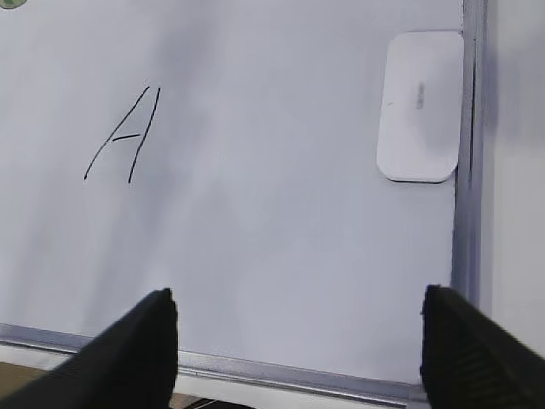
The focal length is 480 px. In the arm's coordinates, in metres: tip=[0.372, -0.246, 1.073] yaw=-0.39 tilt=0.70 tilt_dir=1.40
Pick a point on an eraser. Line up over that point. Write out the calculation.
Eraser: pixel (420, 105)
Where the gripper would land: (353, 335)
Gap right in the picture ≈ 0.061 m
Gap up in the picture ≈ 0.174 m
Picture right, in the arm's axes = (cos(yaw), sin(yaw)) = (cos(-0.39), sin(-0.39)) = (0.925, -0.380)
Picture up, in the arm's axes = (-sin(yaw), cos(yaw)) = (0.380, 0.925)
Move = gap right · picture right + gap up · picture up = 0.061 · (0.925, -0.380) + 0.174 · (0.380, 0.925) = (0.123, 0.138) m
Goal = tip + move = (0.372, -0.246) + (0.123, 0.138) = (0.495, -0.108) m
Distance to move = √(0.123² + 0.138²) = 0.185 m
Lined up before the move (within 0.02 m)? 0.185 ≥ 0.02, so no
